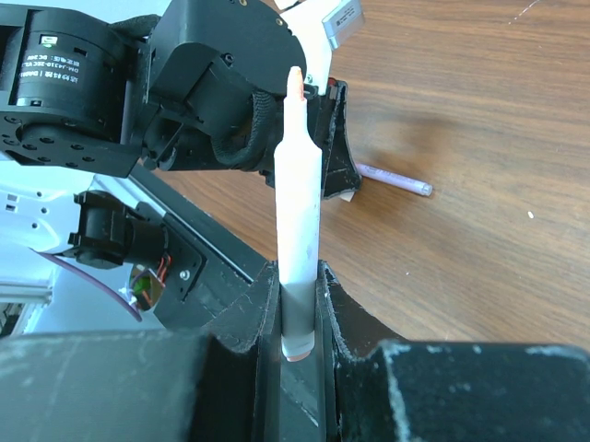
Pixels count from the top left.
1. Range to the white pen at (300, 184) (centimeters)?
10.0 cm
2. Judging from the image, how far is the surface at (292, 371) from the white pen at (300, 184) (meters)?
0.319 m
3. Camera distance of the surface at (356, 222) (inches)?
14.8 in
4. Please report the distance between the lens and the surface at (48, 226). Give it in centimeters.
38.0 cm
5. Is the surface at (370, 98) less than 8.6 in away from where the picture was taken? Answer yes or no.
no
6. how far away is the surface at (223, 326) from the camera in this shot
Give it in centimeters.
8.2 cm
